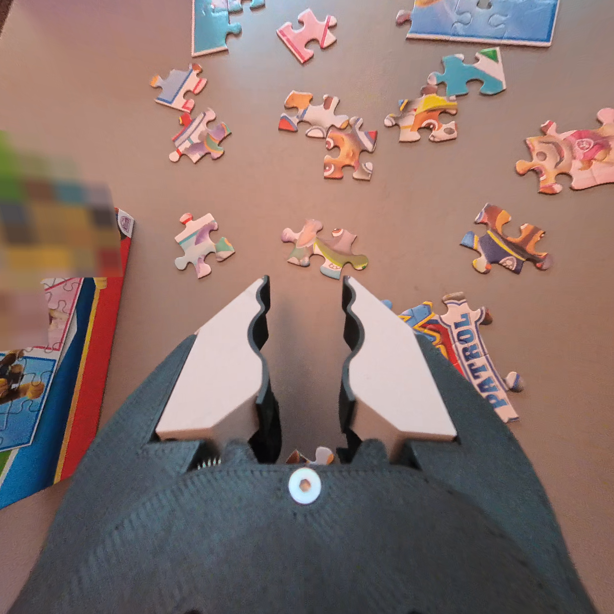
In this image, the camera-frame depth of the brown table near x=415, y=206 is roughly 6.9 inches.
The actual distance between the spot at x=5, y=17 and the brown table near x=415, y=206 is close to 17.6 inches.
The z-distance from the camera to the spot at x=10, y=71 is 9.7 inches.
